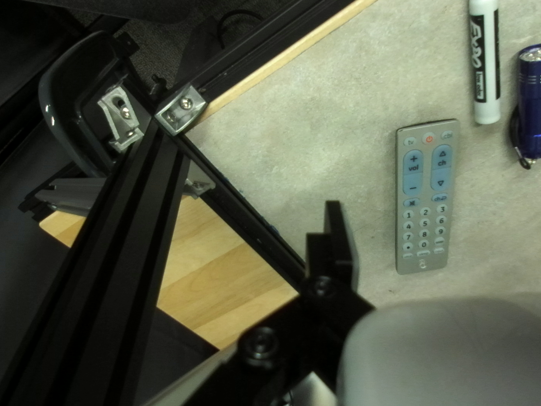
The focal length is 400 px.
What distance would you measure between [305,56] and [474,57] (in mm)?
119

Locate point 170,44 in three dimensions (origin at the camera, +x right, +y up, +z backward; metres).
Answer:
(-0.276, 0.440, -1.129)

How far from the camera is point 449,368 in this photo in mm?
66

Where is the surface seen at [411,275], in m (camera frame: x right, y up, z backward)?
(0.151, -0.078, -0.421)

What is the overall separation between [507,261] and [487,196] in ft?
0.34

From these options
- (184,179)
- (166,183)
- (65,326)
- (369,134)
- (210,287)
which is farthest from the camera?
(210,287)

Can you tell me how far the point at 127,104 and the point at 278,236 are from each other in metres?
0.18

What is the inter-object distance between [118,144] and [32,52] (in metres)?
0.79

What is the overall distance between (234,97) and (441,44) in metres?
0.15

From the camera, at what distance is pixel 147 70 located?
1.17m

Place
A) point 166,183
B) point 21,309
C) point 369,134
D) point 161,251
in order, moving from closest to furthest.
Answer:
1. point 161,251
2. point 166,183
3. point 369,134
4. point 21,309

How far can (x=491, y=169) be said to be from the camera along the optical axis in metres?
0.34

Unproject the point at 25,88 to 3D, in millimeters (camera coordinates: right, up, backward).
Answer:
(-468, 220, -795)

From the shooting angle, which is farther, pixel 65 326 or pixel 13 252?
pixel 13 252

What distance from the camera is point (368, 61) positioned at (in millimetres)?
283

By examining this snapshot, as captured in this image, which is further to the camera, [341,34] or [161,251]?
[341,34]

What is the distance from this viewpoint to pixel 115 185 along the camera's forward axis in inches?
8.73

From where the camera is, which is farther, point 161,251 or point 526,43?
point 526,43

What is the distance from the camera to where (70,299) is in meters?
0.16

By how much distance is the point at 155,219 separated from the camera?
0.739ft

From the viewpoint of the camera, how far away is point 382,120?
1.020 ft

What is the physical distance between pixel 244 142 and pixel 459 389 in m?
0.27

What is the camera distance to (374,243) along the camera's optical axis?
39.1cm
